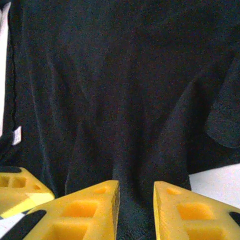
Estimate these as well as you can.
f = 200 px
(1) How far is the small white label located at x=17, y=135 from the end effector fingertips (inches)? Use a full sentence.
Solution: Distance from the claw tips to the small white label located at x=17, y=135 is estimated at 11.9 inches.
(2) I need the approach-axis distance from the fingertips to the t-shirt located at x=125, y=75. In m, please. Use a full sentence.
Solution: Moving straight along its axis, the tool tip reaches the level of the t-shirt located at x=125, y=75 after 0.131 metres.
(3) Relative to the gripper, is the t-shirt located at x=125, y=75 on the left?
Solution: Yes.
